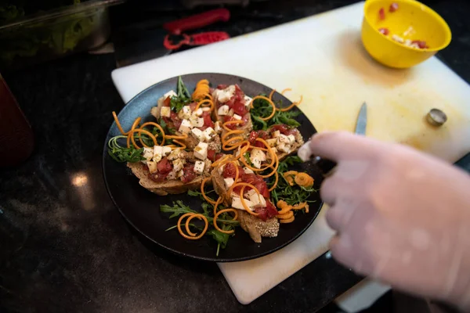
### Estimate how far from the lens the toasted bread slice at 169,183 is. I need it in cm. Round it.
56 centimetres

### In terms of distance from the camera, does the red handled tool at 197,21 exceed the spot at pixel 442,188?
Yes

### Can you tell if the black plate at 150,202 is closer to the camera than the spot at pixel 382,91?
Yes

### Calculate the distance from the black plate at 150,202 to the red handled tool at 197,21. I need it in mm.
401 millimetres

